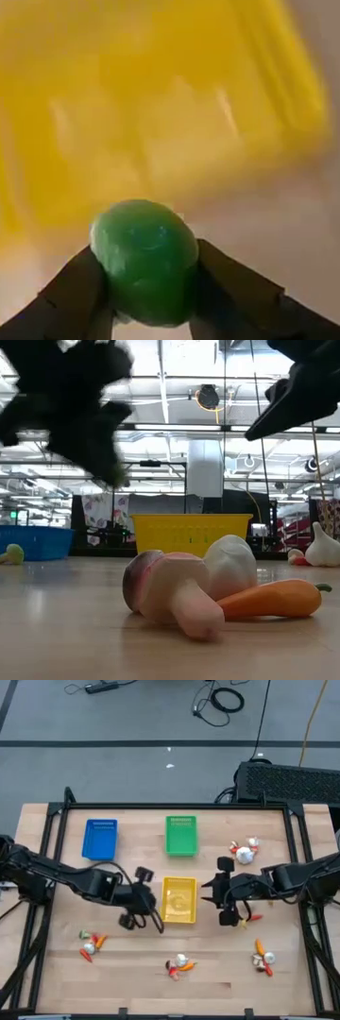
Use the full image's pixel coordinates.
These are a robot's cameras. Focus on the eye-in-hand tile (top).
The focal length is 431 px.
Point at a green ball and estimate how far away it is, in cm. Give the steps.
Pixel: (142, 262)
Edges: (127, 201), (176, 326)
Size in the image = √((176 − 127)² + (326 − 201)²) = 134 px
Actual size ≈ 2.8 cm
Depth = focal length × actual size / size in the image = 431 × 2.8 / 134 = 9.0 cm
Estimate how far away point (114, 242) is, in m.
0.087
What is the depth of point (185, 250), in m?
0.088
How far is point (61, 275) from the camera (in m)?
0.082
